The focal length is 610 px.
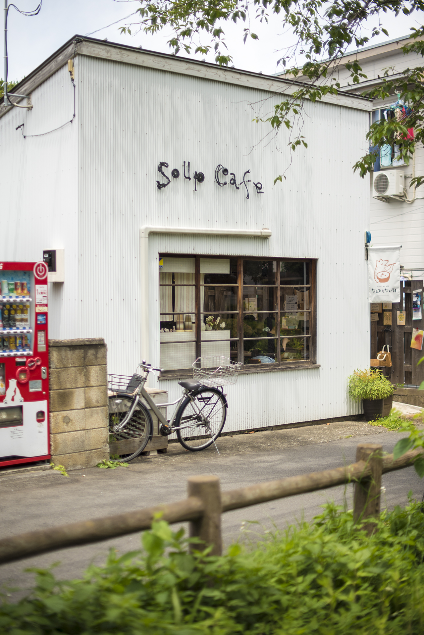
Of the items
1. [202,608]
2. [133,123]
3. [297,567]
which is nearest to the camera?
[202,608]

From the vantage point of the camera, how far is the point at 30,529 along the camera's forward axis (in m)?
5.38

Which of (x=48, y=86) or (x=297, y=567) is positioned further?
(x=48, y=86)

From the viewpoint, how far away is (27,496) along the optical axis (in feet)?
20.7

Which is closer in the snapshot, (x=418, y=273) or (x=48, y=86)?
(x=48, y=86)

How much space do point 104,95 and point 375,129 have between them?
3.70m

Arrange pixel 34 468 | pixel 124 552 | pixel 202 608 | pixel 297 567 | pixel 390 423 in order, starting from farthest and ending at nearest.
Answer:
pixel 390 423 → pixel 34 468 → pixel 124 552 → pixel 297 567 → pixel 202 608

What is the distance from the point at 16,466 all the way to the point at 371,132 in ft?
19.7

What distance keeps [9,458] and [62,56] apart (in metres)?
5.45

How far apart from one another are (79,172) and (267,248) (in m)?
3.46

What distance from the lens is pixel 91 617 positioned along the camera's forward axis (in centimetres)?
273

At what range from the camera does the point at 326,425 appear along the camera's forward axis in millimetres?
10883

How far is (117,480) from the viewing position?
23.0 feet

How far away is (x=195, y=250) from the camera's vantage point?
9.37 metres

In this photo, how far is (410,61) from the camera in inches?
625

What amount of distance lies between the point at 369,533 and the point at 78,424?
169 inches

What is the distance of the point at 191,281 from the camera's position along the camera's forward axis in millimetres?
9477

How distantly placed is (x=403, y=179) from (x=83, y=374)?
11.0 meters

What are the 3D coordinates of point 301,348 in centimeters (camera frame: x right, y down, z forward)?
(160, 56, 1087)

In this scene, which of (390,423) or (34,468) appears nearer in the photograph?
(34,468)

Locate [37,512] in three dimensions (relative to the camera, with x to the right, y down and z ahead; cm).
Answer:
(-166, 186, 581)

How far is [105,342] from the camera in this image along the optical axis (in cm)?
805

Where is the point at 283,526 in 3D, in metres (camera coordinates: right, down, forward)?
(0.63, 1.86, 5.41)
